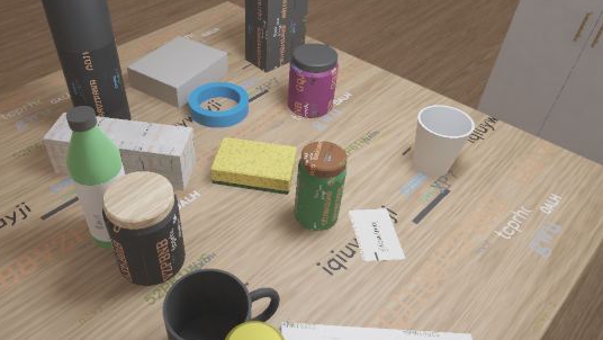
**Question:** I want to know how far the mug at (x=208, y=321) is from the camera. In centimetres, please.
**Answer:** around 53.2 cm

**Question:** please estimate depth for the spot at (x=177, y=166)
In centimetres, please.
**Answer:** around 64.9 cm

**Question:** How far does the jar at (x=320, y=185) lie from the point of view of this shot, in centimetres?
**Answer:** around 58.4 cm

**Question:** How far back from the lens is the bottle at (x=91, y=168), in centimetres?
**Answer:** around 50.4 cm

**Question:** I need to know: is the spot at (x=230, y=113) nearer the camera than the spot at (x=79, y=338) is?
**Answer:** no

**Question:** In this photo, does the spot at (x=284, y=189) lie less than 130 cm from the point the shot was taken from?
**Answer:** yes

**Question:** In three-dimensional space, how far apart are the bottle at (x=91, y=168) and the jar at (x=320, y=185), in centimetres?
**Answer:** around 26.6 cm

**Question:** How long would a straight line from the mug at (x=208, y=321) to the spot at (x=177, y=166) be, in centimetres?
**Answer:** around 22.3 cm

